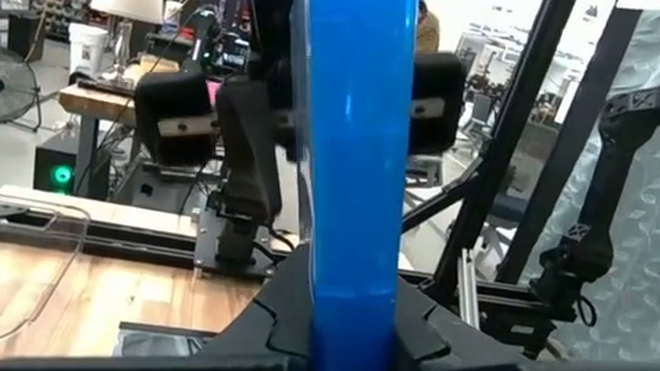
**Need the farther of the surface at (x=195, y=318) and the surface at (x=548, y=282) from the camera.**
the surface at (x=548, y=282)

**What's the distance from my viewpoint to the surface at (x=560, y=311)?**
~34.2 inches

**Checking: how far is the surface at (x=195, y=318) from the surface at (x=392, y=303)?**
~22.3 inches

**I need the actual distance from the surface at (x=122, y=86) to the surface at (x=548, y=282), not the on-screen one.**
~66.5 inches

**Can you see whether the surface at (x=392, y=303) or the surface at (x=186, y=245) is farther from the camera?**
the surface at (x=186, y=245)

